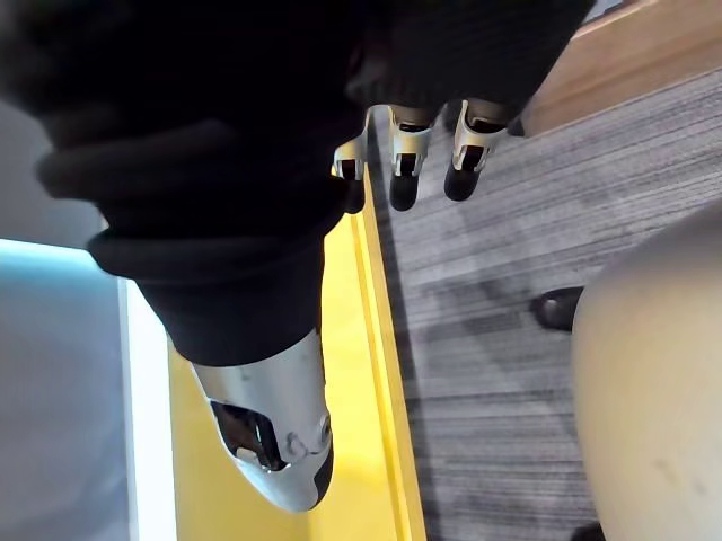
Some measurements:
- Point [632, 216] vs point [694, 401]: is the first one nearer the camera?
= No
- Which is farther from the spot the photo was taken from, point [46, 120] or point [486, 440]?
= point [486, 440]
- which of point [450, 457] and point [187, 295] does the camera see from farther away
= point [450, 457]
- How far does point [320, 358] sit from point [694, 401] in millimeters? Number only.
= 115
- How far does point [320, 358] lie from the point of view of this shot in millimeters? Number only.
= 85
